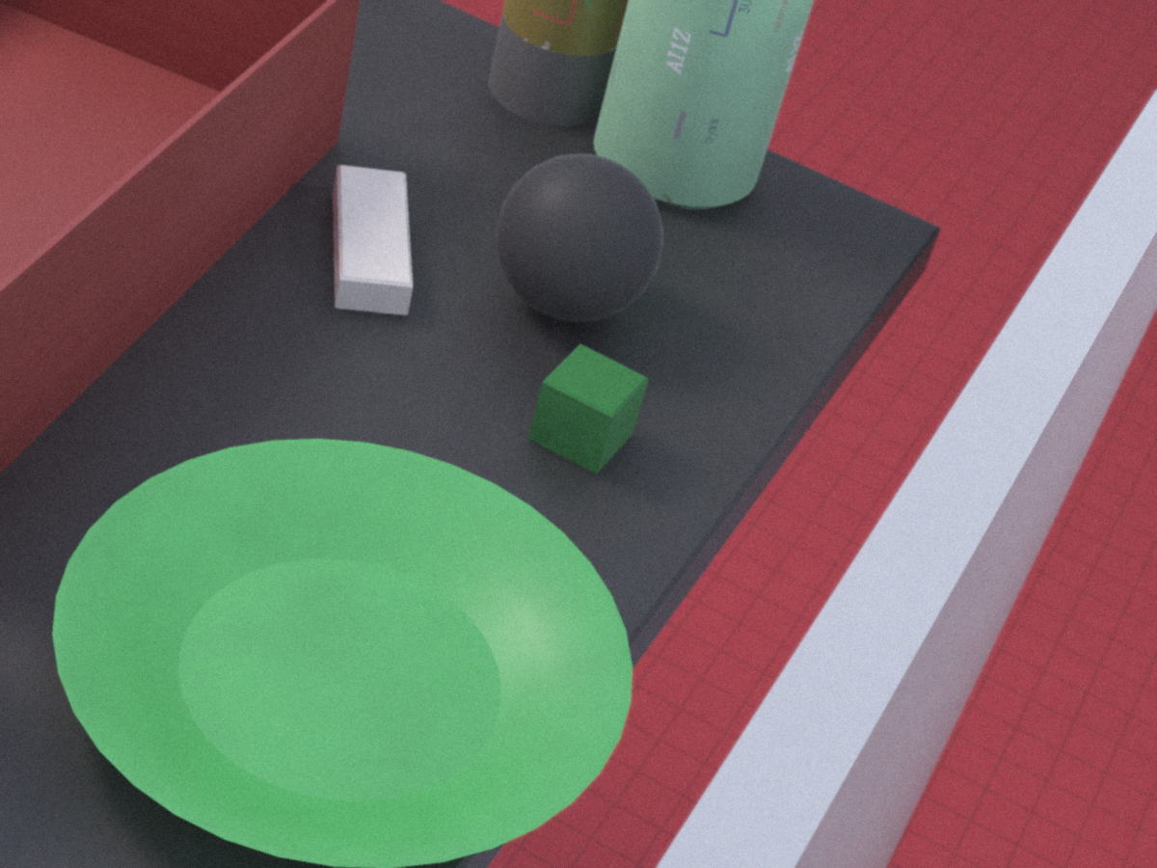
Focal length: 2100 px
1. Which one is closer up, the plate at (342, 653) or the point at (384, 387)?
The plate at (342, 653).
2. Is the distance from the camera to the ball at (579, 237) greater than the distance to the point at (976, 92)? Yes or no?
No.
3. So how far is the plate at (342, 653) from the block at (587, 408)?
15.0 cm.
